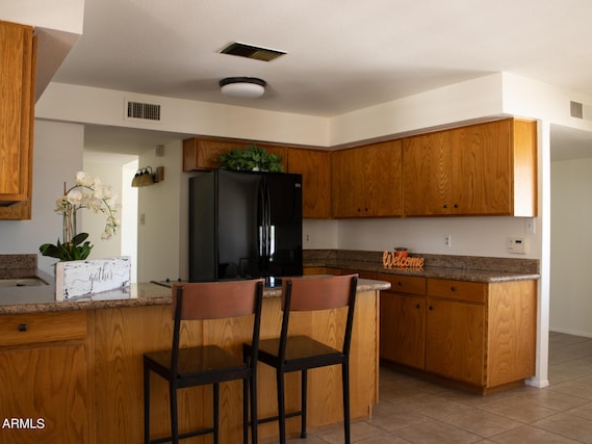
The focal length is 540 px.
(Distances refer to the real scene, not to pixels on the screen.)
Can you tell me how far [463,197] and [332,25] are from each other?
1.91 metres

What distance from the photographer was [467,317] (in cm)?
385

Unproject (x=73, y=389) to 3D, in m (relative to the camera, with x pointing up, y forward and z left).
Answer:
(-0.72, 2.31, 0.95)

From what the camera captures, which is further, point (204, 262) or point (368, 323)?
point (204, 262)

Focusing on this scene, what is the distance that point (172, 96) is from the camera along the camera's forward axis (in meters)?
4.54

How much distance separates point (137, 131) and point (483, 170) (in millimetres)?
2874

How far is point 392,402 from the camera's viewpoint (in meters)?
3.64

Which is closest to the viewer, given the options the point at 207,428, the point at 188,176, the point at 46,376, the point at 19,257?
the point at 46,376

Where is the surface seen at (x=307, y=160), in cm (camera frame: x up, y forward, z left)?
(63, 546, -12)

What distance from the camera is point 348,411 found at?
2.68 meters

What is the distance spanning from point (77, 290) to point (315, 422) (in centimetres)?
152

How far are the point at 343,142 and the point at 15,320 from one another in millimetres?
3667

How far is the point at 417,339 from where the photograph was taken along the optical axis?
422cm

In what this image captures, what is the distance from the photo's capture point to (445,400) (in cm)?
371

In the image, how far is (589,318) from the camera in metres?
5.83

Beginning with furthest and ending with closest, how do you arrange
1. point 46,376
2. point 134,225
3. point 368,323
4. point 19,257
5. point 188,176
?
1. point 134,225
2. point 188,176
3. point 19,257
4. point 368,323
5. point 46,376

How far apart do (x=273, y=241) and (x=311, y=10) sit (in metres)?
2.30

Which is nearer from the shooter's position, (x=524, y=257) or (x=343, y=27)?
(x=343, y=27)

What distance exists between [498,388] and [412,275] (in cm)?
103

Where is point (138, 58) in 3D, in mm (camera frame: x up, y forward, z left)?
(1086, 3576, 1044)

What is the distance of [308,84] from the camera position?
4183 millimetres

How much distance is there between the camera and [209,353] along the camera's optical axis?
2537 millimetres

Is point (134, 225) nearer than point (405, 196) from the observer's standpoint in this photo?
No
